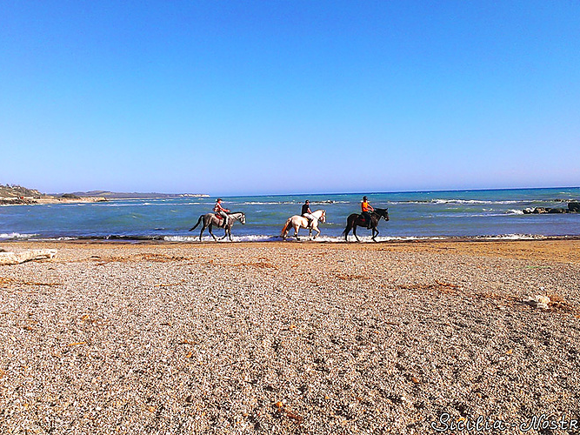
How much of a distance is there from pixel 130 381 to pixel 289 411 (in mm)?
1909

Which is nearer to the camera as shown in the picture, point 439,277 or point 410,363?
point 410,363

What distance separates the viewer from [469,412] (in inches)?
165

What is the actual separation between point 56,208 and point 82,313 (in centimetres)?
7727

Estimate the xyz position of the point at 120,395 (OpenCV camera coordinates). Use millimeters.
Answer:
(-1816, 1908, 4456)

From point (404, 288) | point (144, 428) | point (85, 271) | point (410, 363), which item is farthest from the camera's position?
point (85, 271)

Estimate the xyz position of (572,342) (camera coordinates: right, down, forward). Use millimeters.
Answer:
(4180, 1848, 5980)

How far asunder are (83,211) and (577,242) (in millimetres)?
59007

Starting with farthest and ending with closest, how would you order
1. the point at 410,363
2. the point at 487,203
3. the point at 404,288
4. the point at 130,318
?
the point at 487,203, the point at 404,288, the point at 130,318, the point at 410,363

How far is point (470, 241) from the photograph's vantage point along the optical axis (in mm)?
22603

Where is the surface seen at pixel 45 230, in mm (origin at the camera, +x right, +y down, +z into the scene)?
(-19194, 1004, 32828)

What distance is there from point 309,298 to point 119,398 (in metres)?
4.68

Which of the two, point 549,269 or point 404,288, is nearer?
point 404,288

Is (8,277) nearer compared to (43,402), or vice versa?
(43,402)

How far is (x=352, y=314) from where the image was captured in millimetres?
7403

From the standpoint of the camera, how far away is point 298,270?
471 inches

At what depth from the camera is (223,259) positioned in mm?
14358

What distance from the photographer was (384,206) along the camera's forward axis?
70.8 m

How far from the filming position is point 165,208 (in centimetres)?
7313

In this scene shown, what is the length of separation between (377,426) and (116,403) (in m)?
2.66

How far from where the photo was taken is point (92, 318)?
6994mm

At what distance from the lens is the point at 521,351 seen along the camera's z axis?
564cm

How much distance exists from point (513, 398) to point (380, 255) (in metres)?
11.0
